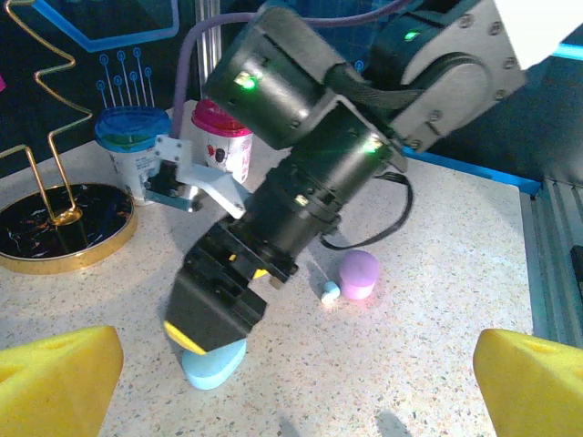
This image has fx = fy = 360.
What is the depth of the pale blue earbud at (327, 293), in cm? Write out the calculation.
Physical size: about 2.3 cm
Edge pixels: (321, 300), (337, 285)
Apparent size = sqrt((337 - 321)^2 + (300 - 285)^2) = 22 px
Distance from the camera = focal length * physical size / apparent size = 360 * 2.3 / 22 = 37.6 cm
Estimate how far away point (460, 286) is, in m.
0.41
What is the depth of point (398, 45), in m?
0.20
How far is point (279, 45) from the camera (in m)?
0.19
